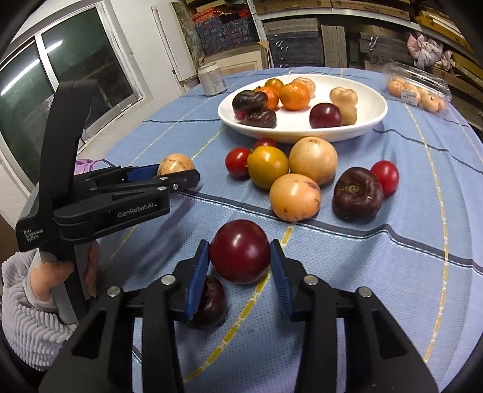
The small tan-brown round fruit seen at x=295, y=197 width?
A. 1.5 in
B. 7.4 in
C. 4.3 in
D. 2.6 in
A.
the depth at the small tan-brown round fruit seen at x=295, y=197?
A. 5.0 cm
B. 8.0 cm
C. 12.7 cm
C.
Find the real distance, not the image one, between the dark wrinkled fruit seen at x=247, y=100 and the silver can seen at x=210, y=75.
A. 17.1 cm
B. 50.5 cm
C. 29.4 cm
C.
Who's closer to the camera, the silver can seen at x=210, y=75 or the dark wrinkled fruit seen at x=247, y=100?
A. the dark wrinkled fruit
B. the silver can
A.
